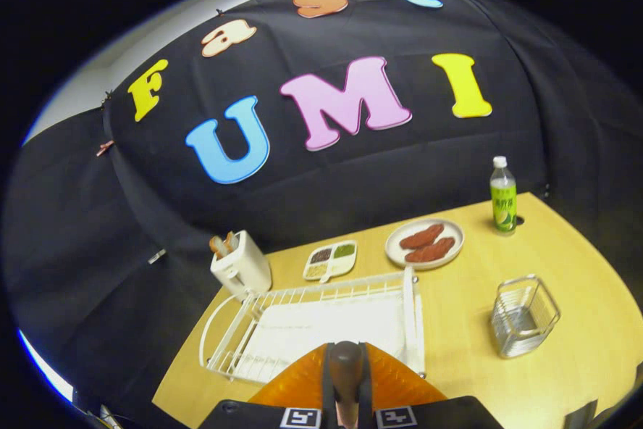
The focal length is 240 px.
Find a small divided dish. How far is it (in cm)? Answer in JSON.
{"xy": [330, 260], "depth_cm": 67.2}
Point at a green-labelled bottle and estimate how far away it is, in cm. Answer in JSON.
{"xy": [503, 196], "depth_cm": 43.5}
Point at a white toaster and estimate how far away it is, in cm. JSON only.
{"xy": [240, 265], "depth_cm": 59.3}
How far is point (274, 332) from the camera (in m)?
0.50
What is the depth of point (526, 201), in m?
0.56
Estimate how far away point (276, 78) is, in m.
0.53
